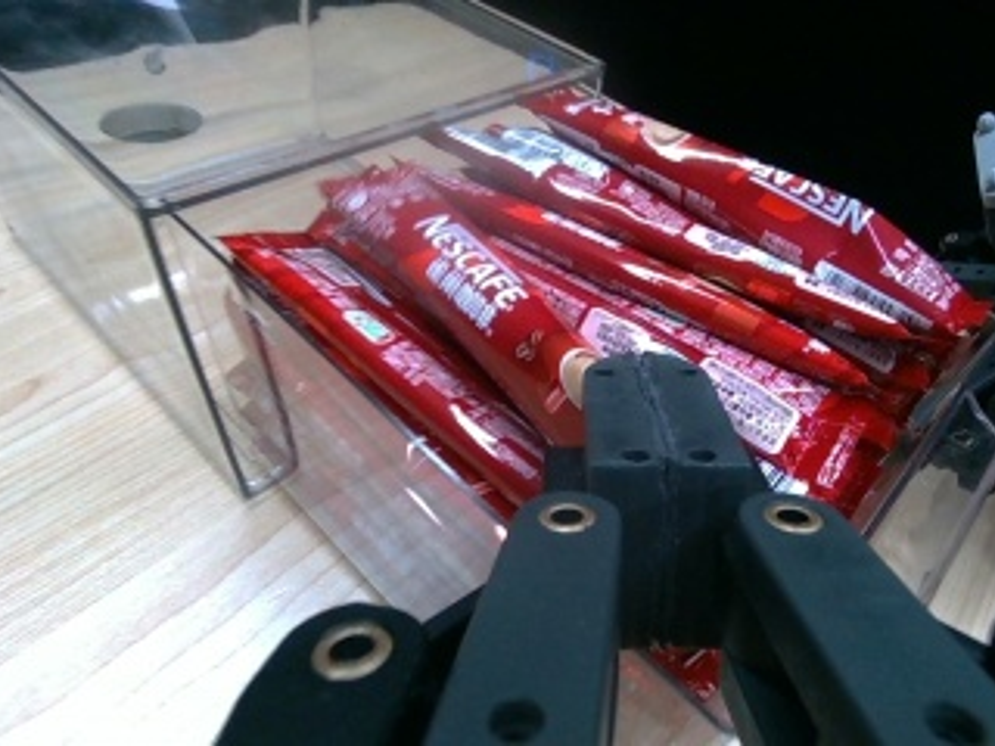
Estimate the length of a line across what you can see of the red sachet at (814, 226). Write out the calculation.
Actual size ≈ 14.4 cm
Endpoints: (553, 90), (986, 316)
Size in the image = √((986 - 553)² + (316 - 90)²) = 488 px
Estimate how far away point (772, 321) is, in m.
0.156
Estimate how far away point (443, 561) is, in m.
0.148
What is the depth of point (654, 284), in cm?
16.5
